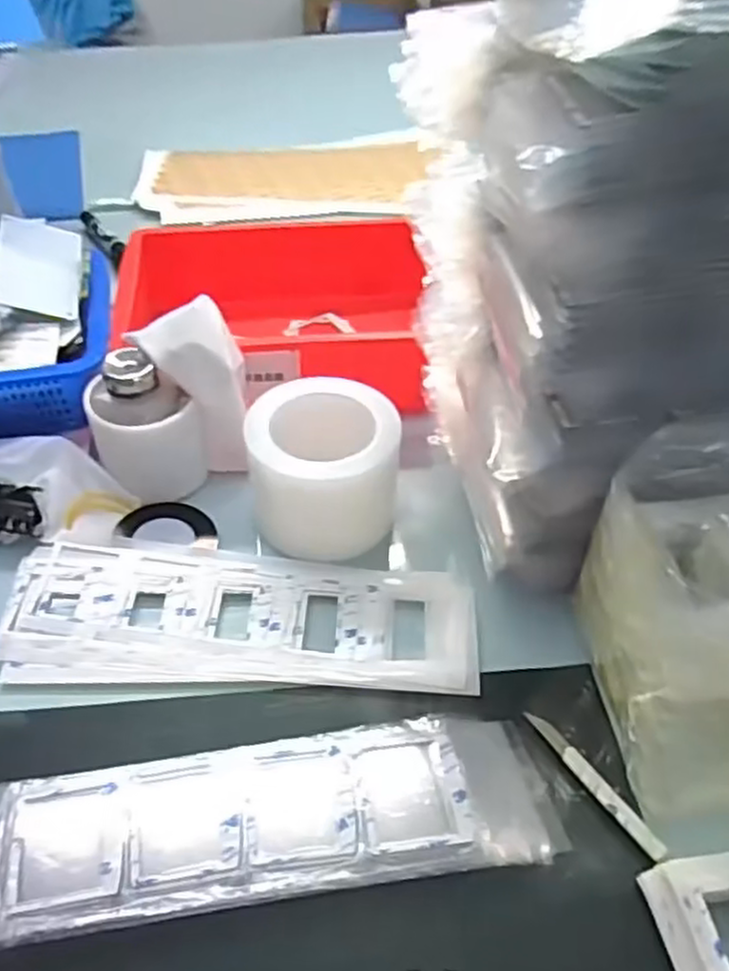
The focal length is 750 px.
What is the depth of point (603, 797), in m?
0.44
